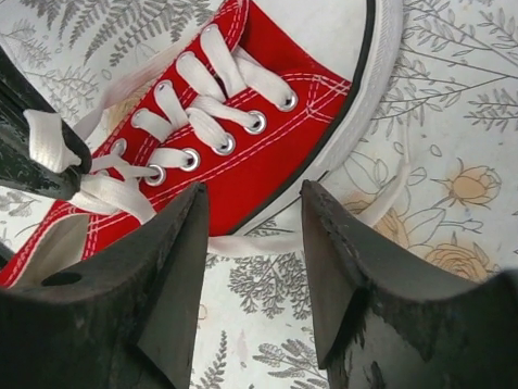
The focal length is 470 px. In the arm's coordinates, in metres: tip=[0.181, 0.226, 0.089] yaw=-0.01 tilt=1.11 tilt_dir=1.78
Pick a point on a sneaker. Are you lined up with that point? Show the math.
Sneaker: pixel (247, 121)
Spot straight below the gripper: (326, 203)
Gap right in the image ≈ -0.019 m
Gap up in the image ≈ 0.033 m
Image right, in the arm's axes = (cos(yaw), sin(yaw)) = (cos(-0.01), sin(-0.01)) = (1.000, -0.010)
Image up, in the arm's axes = (-sin(yaw), cos(yaw)) = (0.010, 1.000)
Move = gap right × image right + gap up × image up = -0.019 × (1.000, -0.010) + 0.033 × (0.010, 1.000) = (-0.019, 0.033) m
Target = tip + move = (0.181, 0.226) + (-0.019, 0.033) = (0.162, 0.259) m
Distance to move = √((-0.019)² + 0.033²) = 0.038 m
Lined up (within 0.02 m)? 0.038 ≥ 0.02, so no
